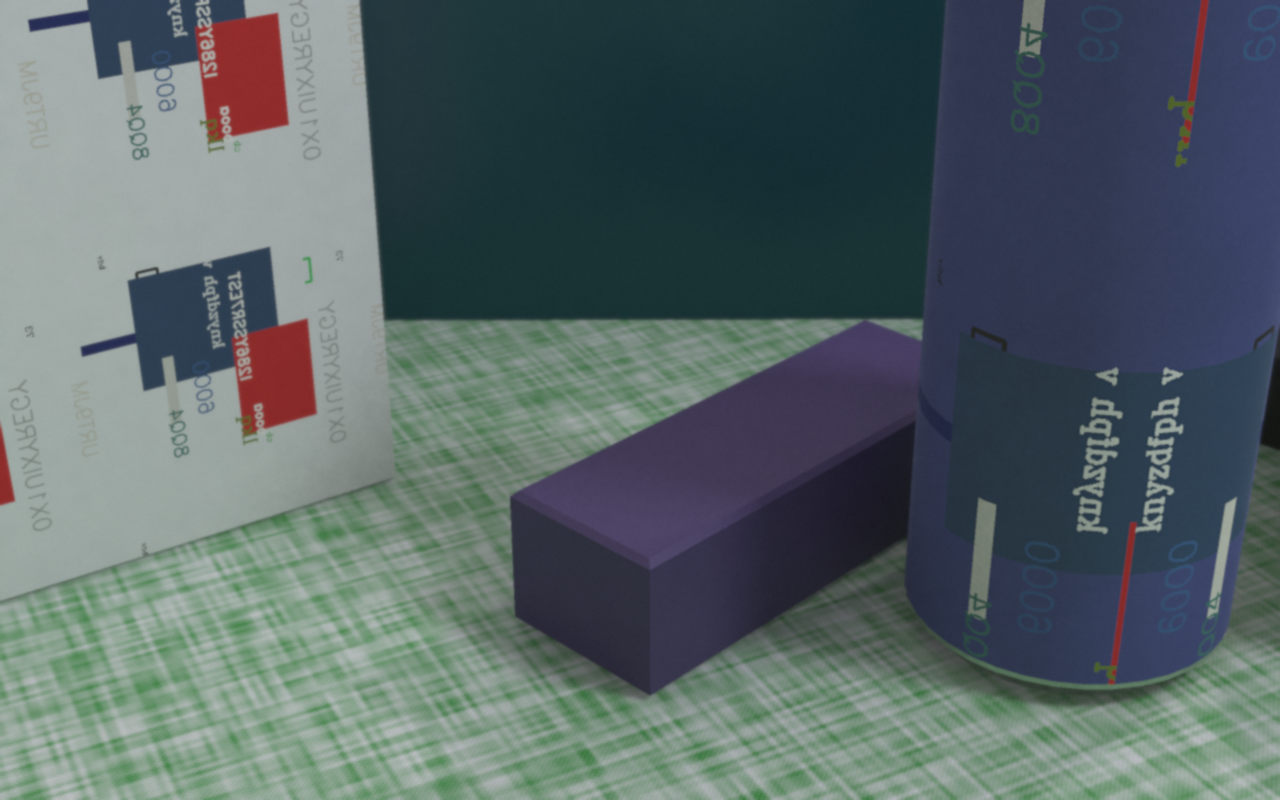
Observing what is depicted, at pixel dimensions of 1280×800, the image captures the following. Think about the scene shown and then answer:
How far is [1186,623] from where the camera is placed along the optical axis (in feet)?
0.944

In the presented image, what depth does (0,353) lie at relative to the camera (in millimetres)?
301

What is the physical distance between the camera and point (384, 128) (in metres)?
0.398

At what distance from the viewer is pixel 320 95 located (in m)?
0.315

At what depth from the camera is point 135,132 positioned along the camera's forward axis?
0.299 metres

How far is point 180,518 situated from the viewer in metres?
0.332

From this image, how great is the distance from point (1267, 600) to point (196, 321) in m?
0.188

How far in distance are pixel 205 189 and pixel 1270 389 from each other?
202 millimetres

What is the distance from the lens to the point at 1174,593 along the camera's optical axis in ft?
0.929

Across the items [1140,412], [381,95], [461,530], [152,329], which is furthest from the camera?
[381,95]

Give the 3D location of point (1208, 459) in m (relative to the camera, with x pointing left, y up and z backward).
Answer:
(-0.083, -0.009, -0.274)

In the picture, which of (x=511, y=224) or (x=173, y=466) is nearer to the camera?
(x=173, y=466)

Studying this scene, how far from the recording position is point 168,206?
308mm

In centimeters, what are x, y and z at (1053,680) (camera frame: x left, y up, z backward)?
(-6.4, -4.3, -28.9)

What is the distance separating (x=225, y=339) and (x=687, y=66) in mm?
122

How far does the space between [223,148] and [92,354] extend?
1.60 inches

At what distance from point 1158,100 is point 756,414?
0.332 ft

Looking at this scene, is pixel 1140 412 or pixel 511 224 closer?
pixel 1140 412

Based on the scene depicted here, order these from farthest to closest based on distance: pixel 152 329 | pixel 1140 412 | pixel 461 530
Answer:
pixel 461 530, pixel 152 329, pixel 1140 412

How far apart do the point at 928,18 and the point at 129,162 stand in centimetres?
17.0

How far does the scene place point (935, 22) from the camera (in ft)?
1.267

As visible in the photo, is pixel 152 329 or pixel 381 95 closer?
pixel 152 329

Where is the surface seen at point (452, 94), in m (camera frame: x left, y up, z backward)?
(0.040, 0.064, -0.394)
